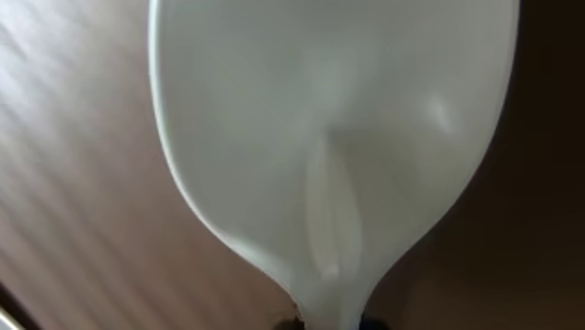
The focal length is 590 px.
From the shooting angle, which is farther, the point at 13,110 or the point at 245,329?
the point at 245,329

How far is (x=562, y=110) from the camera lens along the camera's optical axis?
0.100 meters

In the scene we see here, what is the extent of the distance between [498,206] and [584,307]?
0.134 ft

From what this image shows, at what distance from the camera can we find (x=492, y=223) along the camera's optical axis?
0.116 m

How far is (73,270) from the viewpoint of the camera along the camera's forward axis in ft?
0.398

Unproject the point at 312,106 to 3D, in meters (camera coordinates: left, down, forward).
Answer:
(-0.003, -0.010, 0.097)

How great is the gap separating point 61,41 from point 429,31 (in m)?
0.056

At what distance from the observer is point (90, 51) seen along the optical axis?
9.2 cm

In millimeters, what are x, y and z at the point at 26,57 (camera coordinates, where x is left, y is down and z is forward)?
(41, -17, 92)

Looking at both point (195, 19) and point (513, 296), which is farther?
point (513, 296)

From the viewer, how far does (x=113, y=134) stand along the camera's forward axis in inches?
4.00

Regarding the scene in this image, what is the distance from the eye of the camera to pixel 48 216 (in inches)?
4.43

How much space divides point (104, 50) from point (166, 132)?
17 millimetres

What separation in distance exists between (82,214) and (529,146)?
3.26 inches

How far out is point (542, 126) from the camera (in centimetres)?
10.2

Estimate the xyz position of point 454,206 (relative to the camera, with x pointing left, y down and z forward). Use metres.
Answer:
(-0.031, 0.008, 0.113)

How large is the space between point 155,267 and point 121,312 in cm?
1.7

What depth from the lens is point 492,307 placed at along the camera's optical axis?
132 millimetres

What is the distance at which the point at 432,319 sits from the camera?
0.134m

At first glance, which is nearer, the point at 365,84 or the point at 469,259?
the point at 365,84
